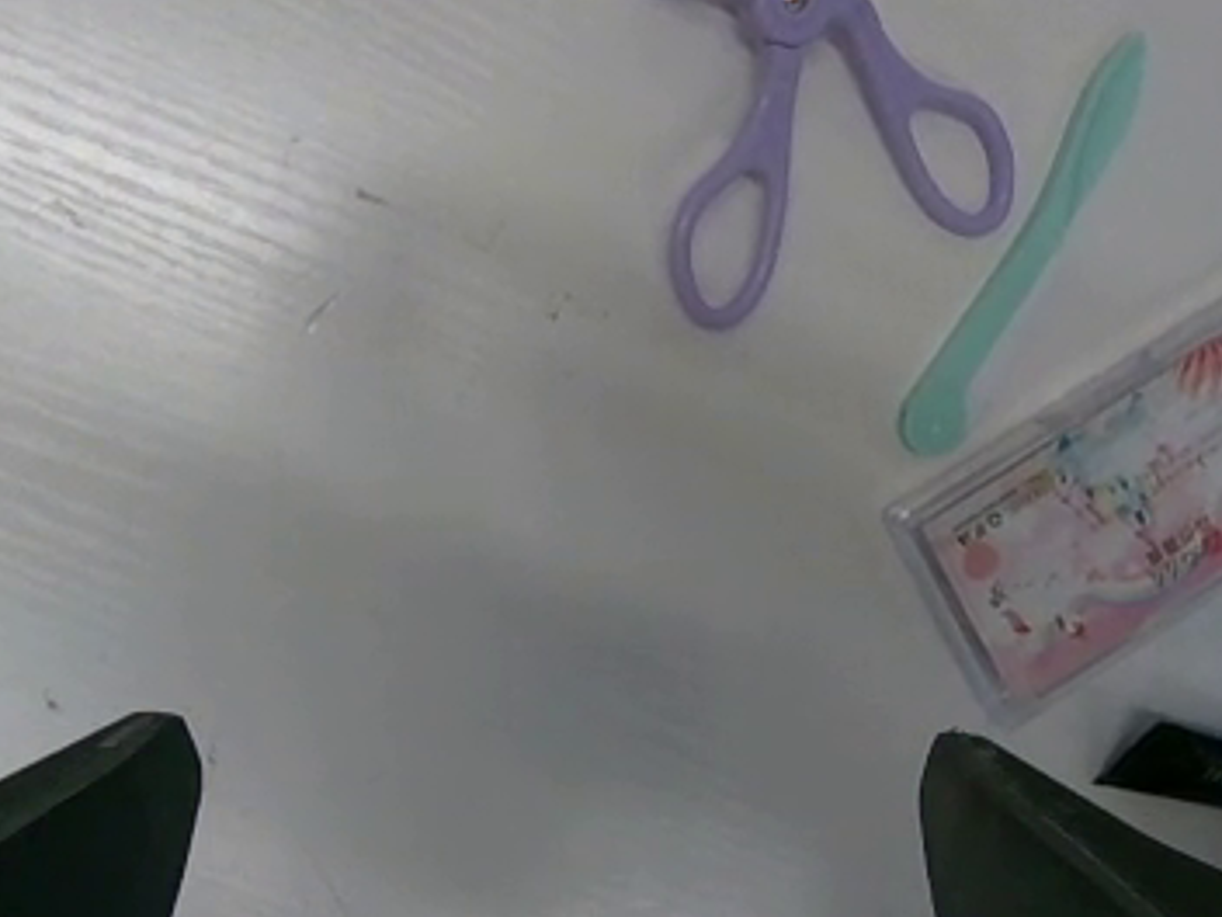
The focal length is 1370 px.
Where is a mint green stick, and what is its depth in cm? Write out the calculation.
Position in the image: (932, 422)
Edges: (916, 454), (1139, 37)
Apparent span = √((1139 − 916)² + (454 − 37)²) = 473 px
Physical span ≈ 10.7 cm
Depth = focal length × physical span / apparent span = 1370 × 10.7 / 473 = 31.0 cm
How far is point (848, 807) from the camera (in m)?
0.340
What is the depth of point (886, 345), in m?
0.316
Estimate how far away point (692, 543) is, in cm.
31.8
